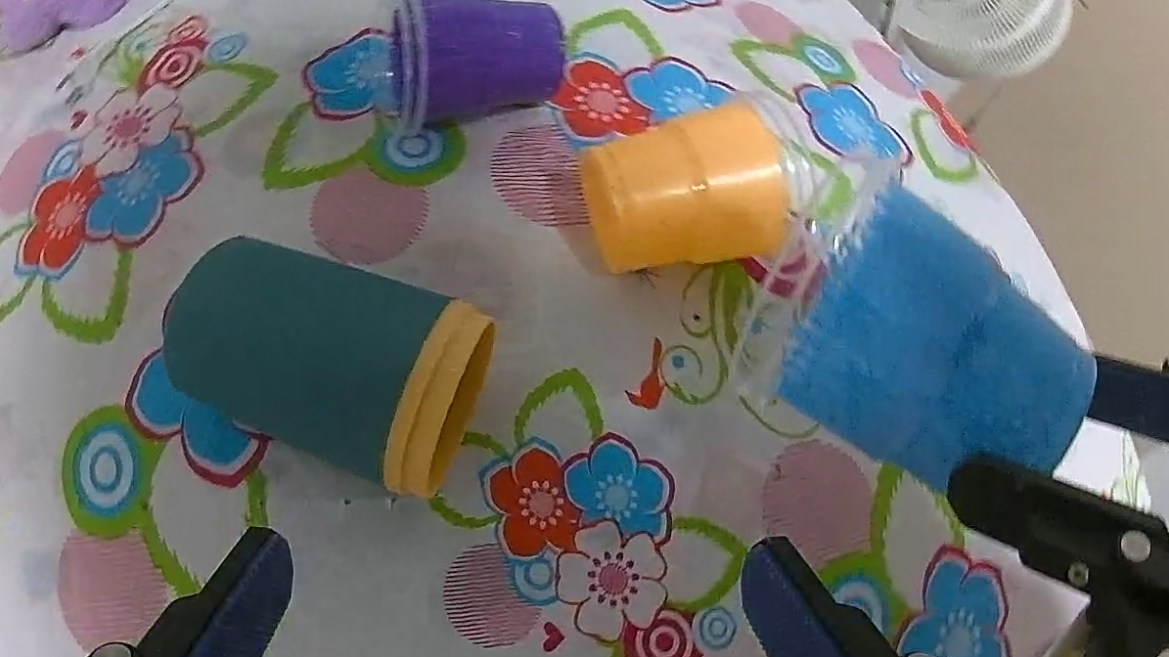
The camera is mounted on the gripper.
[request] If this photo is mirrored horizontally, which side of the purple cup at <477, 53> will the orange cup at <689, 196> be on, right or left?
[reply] left
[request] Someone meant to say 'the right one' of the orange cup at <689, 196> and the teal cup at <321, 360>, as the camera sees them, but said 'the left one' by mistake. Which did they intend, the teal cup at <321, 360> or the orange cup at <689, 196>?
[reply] the orange cup
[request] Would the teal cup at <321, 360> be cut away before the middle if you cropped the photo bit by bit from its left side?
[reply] yes
